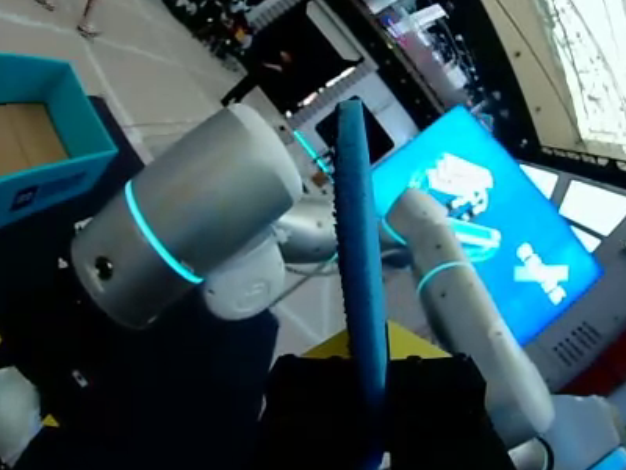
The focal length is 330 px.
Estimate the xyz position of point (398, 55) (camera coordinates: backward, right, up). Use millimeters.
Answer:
(-6186, 1718, 3838)

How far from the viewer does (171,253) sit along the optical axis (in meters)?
0.213

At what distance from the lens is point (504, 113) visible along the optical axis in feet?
19.540

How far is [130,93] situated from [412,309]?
403.8cm

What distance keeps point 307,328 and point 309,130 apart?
545.8 centimetres

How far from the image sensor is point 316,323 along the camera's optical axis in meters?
3.168

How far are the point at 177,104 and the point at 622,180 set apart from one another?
19.881 ft

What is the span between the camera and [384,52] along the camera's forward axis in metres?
6.485

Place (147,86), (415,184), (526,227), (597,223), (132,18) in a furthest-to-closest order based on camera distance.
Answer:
(132,18) → (147,86) → (597,223) → (415,184) → (526,227)

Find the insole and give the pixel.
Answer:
[360, 268]

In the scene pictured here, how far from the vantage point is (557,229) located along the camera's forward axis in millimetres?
1120

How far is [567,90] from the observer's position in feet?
14.022

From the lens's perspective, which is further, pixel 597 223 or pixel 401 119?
pixel 401 119

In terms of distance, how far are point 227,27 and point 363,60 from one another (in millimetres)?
3184

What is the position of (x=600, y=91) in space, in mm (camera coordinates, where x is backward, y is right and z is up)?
(-3509, 4625, 2277)

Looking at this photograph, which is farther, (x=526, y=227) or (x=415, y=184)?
(x=415, y=184)

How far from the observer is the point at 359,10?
605.5 centimetres

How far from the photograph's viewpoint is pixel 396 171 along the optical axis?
145.3 cm
